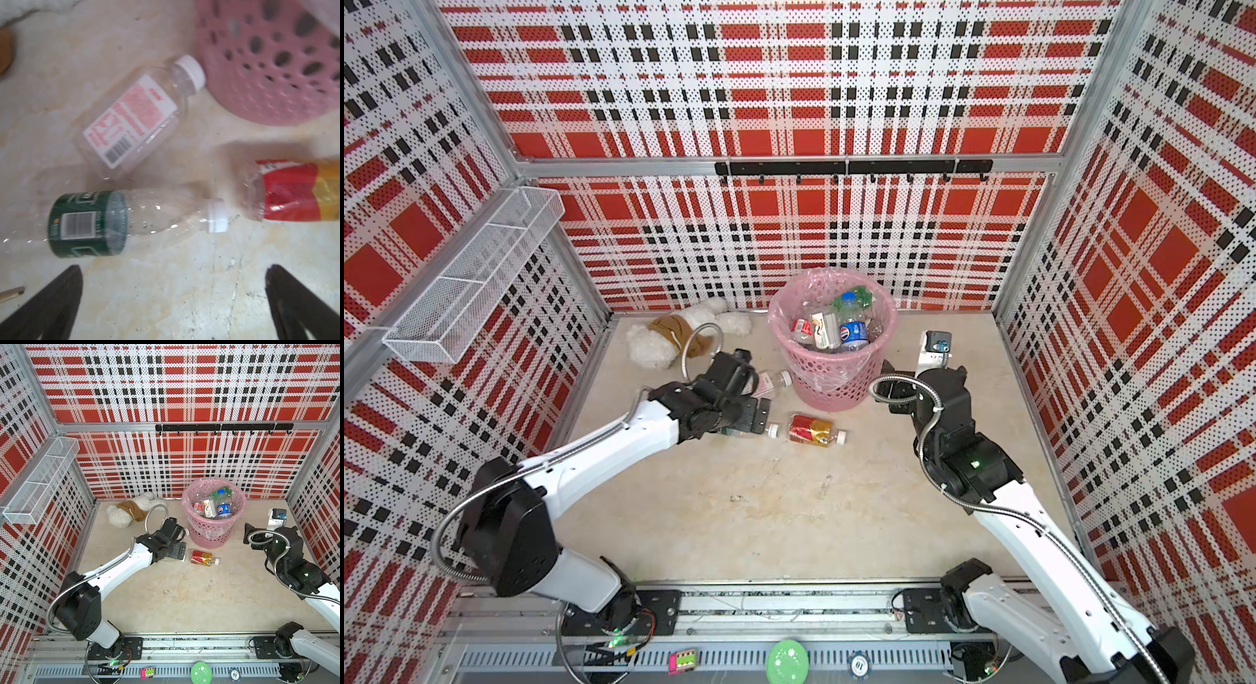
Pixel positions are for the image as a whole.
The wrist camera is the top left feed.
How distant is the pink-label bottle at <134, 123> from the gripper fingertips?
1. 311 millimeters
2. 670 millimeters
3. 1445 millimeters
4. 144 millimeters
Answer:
4. 144 millimeters
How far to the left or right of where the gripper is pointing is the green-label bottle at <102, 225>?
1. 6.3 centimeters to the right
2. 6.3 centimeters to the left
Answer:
2. 6.3 centimeters to the left
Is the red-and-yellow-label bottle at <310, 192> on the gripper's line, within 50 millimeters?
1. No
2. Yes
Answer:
1. No
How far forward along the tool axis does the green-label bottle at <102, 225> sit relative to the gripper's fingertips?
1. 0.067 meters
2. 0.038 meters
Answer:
1. 0.067 meters
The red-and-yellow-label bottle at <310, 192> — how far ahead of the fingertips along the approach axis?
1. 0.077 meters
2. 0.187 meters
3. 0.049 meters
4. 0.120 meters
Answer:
1. 0.077 meters
